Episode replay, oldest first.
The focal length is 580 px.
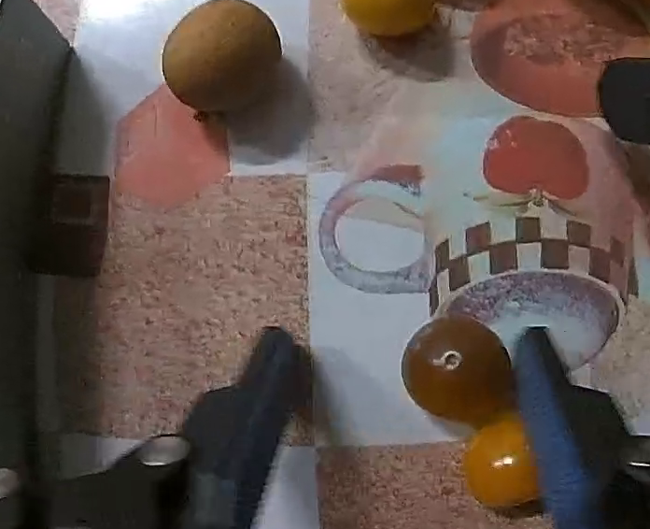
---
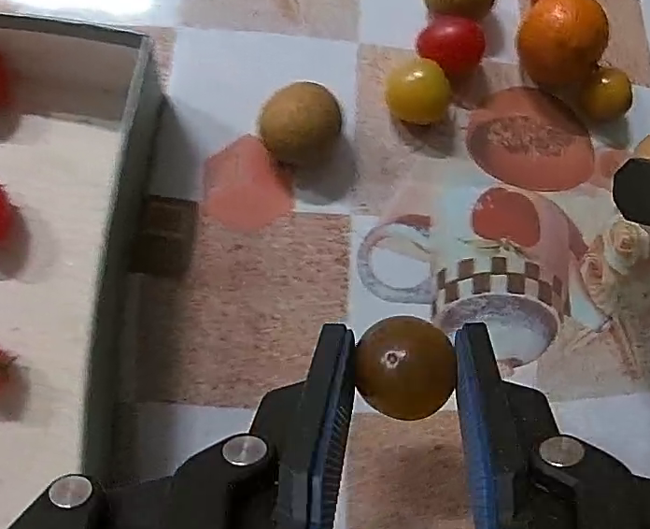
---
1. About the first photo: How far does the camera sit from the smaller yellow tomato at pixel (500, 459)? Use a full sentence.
The photo places the smaller yellow tomato at pixel (500, 459) at a depth of 11.1 cm.
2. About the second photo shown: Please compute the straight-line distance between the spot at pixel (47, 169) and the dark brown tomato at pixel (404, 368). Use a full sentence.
Taking depth into account, the spot at pixel (47, 169) and the dark brown tomato at pixel (404, 368) are 13.6 cm apart.
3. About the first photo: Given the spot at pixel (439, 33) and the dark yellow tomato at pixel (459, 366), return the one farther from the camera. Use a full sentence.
As for the spot at pixel (439, 33) and the dark yellow tomato at pixel (459, 366), the farther away is the spot at pixel (439, 33).
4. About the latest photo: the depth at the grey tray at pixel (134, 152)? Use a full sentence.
The grey tray at pixel (134, 152) appears at a camera distance of 15.7 cm.
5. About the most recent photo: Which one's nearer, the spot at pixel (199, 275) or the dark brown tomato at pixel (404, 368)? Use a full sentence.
Between the spot at pixel (199, 275) and the dark brown tomato at pixel (404, 368), the one more in the foreground is the dark brown tomato at pixel (404, 368).
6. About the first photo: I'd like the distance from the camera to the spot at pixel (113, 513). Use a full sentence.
The z-distance from the camera to the spot at pixel (113, 513) is 7.3 cm.
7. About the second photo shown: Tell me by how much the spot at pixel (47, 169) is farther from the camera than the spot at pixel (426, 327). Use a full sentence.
Measured from the camera, the spot at pixel (47, 169) sits behind the spot at pixel (426, 327) by 5.8 cm.
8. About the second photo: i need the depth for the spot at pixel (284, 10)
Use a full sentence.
The camera is separated from the spot at pixel (284, 10) by 19.5 cm.
